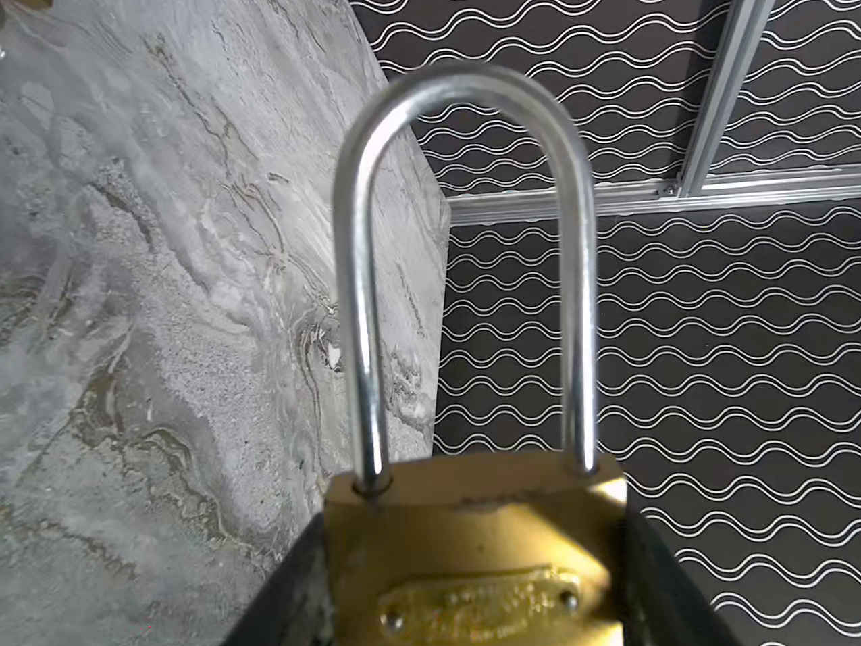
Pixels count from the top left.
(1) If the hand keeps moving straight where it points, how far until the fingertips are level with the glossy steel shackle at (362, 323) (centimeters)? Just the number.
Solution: 1.5
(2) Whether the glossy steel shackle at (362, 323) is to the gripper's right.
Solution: no
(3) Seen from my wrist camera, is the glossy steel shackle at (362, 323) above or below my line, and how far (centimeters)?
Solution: up 4.1
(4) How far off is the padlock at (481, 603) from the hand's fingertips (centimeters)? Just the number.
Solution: 1.1
